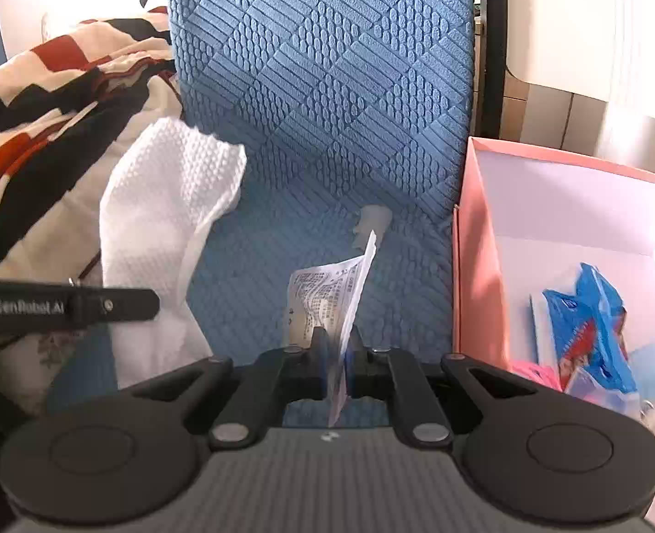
Question: i need the depth for the spot at x=321, y=99
Reply in plain English.
Answer: By my estimate, the spot at x=321, y=99 is 34.9 centimeters from the camera.

Question: Where along the depth axis is the spot at x=129, y=327, counting from the camera? Reply in plain English.
Answer: The image puts the spot at x=129, y=327 at a depth of 17.1 centimeters.

Question: How far from the packet seen at x=326, y=304 is the spot at x=401, y=409? Reply in plain English.
Answer: The vector from the spot at x=401, y=409 to the packet seen at x=326, y=304 has a length of 6.8 centimeters.

Question: Measured from the camera, is the spot at x=401, y=409 farther than the packet seen at x=326, y=304? Return a boolean.
Answer: false

Question: Quick one: depth of the spot at x=551, y=76? Reply in plain English.
Answer: In this image, the depth of the spot at x=551, y=76 is roughly 24.8 centimeters.

